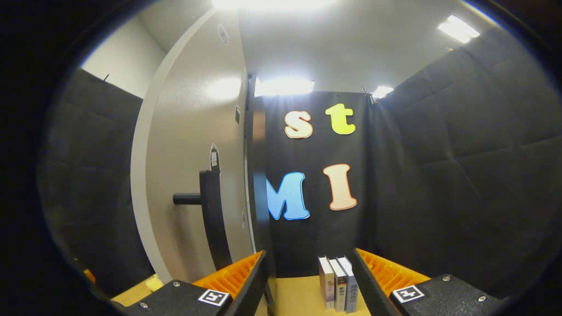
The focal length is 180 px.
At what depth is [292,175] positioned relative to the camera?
3.318ft

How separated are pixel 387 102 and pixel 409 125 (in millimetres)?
279

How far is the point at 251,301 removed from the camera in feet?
0.25

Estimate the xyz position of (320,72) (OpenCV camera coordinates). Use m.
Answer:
(0.500, -1.406, 2.190)

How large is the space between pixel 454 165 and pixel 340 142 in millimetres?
702

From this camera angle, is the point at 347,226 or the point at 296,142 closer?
the point at 347,226

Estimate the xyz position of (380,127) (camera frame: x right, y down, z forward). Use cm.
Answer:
(62.5, -24.1, 97.9)

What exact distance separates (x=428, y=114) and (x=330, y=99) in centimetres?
72.6

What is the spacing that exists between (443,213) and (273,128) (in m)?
1.11

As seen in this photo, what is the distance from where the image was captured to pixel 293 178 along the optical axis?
1.00 meters

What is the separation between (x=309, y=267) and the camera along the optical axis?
2.691 feet

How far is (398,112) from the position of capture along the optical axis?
32.70 inches

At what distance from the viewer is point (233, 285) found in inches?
3.32

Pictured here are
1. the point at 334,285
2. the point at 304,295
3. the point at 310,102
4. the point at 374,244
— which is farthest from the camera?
the point at 310,102

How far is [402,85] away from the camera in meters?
0.80

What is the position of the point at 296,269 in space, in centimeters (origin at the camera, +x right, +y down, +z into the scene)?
(6.8, 72.5, 82.3)

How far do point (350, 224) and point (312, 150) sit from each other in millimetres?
560

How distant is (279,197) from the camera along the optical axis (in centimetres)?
96.7

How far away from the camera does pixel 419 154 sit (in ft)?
2.18

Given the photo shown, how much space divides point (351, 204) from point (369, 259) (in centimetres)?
90.1

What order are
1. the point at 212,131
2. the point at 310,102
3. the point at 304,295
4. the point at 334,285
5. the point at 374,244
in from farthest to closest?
the point at 310,102 → the point at 374,244 → the point at 304,295 → the point at 334,285 → the point at 212,131

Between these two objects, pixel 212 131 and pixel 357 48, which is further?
pixel 357 48

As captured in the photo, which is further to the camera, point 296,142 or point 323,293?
point 296,142
